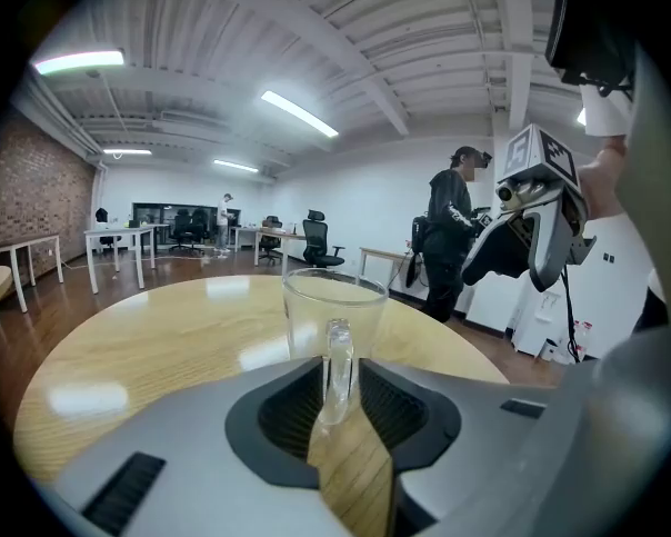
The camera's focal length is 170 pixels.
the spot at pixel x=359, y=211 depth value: 3.06 m.
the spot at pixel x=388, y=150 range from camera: 2.49 m.
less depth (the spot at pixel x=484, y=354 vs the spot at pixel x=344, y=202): The spot at pixel x=484, y=354.
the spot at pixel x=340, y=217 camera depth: 3.38 m.
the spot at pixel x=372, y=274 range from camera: 2.95 m.
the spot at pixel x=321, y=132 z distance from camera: 2.90 m.
